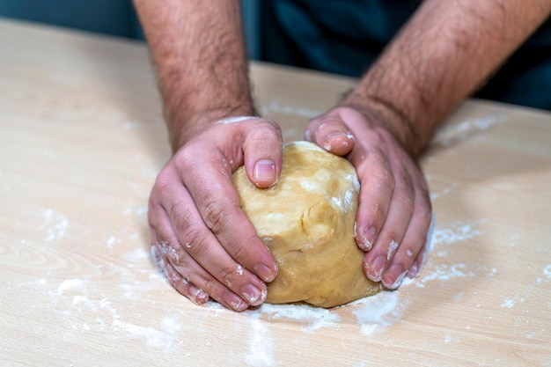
1. How far does the raw dough lie from the point of view of this shot? Measure in mm.
Around 830 mm.
